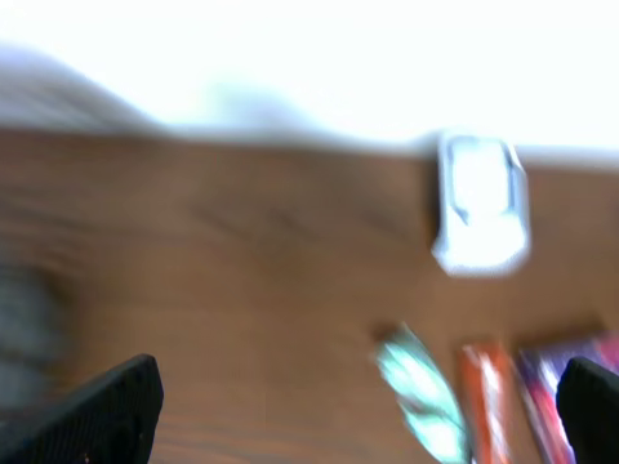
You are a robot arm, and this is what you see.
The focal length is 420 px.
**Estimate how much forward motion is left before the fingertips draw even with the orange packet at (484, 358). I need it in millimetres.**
265 mm

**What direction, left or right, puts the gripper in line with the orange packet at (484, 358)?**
Right

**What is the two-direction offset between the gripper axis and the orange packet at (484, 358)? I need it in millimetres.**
Right 135 mm / down 239 mm

